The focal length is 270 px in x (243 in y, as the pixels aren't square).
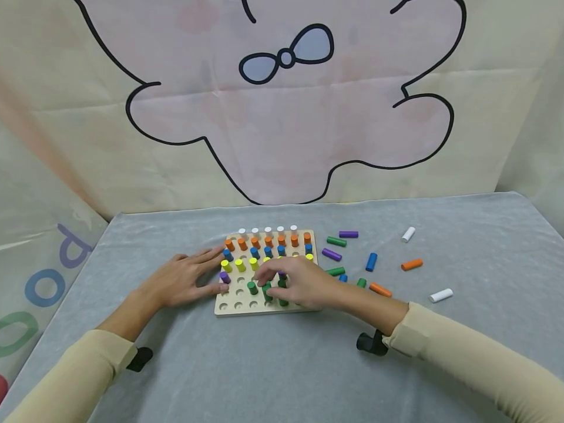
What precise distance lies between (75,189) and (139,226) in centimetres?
16.7

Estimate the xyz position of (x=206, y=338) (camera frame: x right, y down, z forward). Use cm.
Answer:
(-12.6, 23.5, 46.5)

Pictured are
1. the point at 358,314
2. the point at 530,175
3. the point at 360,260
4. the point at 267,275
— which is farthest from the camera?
the point at 530,175

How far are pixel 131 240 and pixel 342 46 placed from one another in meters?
0.61

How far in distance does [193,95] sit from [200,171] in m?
0.18

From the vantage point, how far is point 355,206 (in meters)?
0.65

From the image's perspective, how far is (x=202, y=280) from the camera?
53.9cm

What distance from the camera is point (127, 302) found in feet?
1.39

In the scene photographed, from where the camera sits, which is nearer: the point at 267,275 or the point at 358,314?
the point at 358,314

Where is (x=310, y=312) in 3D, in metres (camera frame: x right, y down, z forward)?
(0.049, 0.192, 0.467)

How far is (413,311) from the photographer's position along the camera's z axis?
0.32 m

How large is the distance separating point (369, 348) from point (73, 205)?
0.64 m

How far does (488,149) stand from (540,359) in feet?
1.41

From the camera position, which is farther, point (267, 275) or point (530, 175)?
point (530, 175)

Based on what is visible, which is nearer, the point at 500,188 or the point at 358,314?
the point at 358,314

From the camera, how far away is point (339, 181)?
618 mm

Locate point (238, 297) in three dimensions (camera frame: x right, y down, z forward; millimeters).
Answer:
(-77, 172, 497)

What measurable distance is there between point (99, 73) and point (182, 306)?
1.511 feet

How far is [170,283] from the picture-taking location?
471mm

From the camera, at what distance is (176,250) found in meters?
0.60

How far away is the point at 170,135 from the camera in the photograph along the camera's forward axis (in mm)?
560

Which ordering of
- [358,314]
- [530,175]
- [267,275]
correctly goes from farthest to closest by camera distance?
[530,175] > [267,275] > [358,314]

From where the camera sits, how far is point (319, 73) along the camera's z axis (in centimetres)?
45.8
